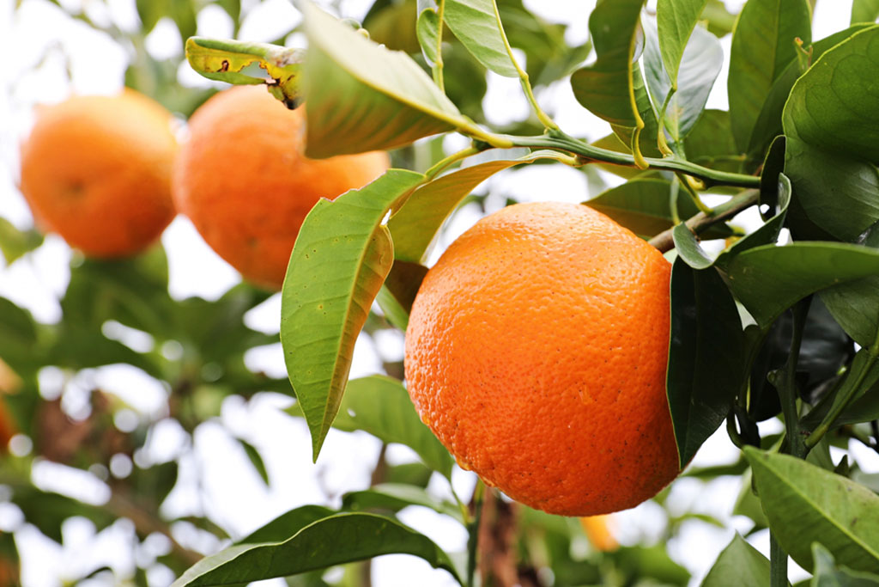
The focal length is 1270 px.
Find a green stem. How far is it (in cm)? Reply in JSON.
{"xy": [629, 160], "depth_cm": 31.9}
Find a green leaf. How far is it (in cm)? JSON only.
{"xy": [336, 290], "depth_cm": 31.7}
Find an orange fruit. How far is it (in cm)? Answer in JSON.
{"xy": [548, 359], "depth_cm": 30.6}
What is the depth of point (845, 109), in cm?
30.1
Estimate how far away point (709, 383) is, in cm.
31.3
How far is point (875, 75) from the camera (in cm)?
29.5
